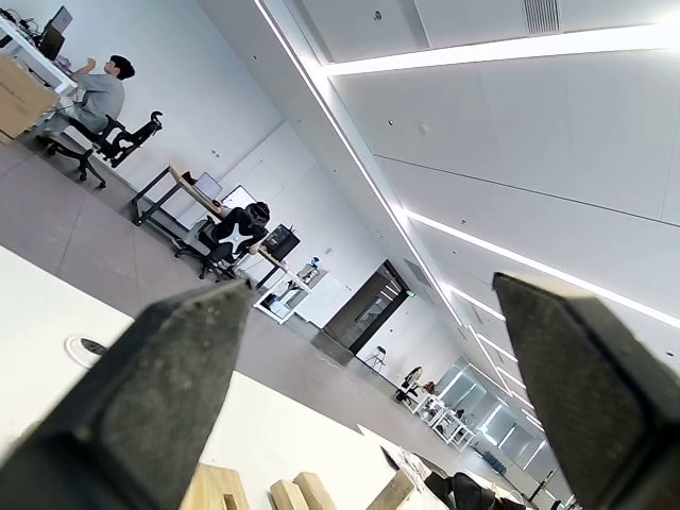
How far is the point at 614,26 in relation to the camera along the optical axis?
4.364 feet

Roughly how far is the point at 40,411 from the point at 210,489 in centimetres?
15.2

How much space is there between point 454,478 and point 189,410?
3.284ft

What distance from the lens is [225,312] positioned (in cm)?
7.6

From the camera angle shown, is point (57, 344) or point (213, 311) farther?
point (57, 344)

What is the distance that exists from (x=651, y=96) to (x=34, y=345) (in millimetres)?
2229

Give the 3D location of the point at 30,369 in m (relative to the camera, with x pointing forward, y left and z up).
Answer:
(0.283, 0.293, -0.087)

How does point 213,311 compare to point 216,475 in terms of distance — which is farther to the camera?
point 216,475

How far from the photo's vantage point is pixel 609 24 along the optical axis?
4.408ft

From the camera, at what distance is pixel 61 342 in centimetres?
33.2

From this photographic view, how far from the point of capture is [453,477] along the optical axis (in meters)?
0.870

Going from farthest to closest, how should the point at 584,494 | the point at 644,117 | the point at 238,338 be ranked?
the point at 644,117 → the point at 238,338 → the point at 584,494

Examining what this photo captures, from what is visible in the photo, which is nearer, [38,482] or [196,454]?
[38,482]

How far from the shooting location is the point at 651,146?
164.3 cm

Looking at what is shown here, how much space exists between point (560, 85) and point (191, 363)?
2.259 meters

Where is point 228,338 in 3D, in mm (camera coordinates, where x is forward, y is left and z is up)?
(78, 32, -16)

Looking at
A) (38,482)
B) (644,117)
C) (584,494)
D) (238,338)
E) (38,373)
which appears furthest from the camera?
(644,117)

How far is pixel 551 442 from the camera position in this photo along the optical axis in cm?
7.2

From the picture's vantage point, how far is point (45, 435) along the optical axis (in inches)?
1.60

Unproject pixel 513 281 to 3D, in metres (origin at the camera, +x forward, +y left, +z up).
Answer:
(0.085, -0.040, -0.002)

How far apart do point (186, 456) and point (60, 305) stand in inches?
17.42

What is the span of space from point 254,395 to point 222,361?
1.817 feet

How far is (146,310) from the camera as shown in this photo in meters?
0.063
